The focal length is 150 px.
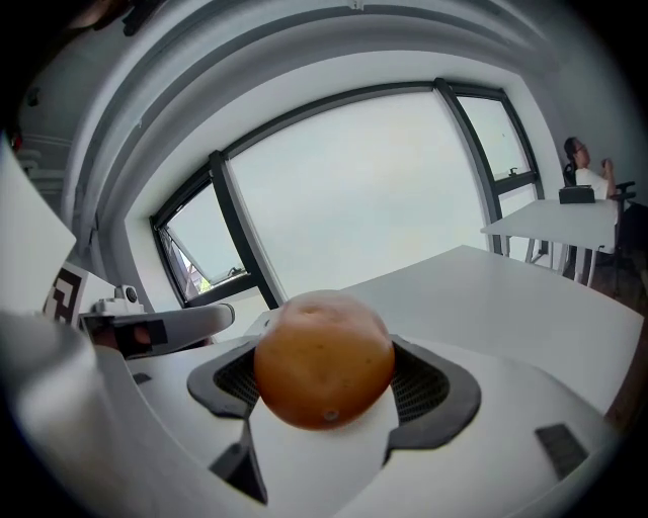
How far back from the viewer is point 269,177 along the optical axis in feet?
2.791

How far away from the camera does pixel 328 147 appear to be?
79.1 cm

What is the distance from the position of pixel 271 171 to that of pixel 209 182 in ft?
1.480

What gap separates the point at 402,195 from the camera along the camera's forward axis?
0.818m

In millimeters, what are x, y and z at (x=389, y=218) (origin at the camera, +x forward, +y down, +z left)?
(852, -229, -368)

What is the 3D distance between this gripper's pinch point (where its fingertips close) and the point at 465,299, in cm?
33.3

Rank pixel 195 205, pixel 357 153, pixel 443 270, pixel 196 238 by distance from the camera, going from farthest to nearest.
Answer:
pixel 196 238 → pixel 195 205 → pixel 357 153 → pixel 443 270

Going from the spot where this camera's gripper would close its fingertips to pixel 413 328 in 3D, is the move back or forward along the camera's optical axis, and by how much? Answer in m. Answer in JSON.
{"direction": "forward", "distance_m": 0.149}

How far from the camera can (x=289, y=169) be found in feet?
2.737

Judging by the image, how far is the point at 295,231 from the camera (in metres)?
0.910

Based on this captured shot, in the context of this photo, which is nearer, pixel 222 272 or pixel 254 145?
pixel 254 145

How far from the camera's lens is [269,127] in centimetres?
72.7

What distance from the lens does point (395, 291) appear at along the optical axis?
412 millimetres

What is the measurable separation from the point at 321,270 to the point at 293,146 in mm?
796

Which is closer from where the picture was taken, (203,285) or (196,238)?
(196,238)

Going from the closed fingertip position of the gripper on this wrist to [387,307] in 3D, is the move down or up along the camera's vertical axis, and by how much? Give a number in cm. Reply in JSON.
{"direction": "down", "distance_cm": 7.4}

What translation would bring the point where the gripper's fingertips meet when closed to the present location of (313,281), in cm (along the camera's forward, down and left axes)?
(86.5, 10.9, 8.1)

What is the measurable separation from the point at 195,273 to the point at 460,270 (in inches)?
74.02

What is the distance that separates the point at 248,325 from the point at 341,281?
825 mm

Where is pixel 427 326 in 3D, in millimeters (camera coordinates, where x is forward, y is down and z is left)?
(243, 131, -190)

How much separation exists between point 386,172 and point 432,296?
2.522 ft

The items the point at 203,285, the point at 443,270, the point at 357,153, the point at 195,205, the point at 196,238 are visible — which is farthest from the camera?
the point at 203,285

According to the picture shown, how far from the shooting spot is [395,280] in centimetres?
47.1

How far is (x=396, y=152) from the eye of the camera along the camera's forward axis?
764mm

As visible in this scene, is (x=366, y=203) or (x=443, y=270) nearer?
(x=443, y=270)

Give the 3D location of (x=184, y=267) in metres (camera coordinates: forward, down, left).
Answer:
(1.114, 0.102, 1.320)

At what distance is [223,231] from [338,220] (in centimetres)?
87.3
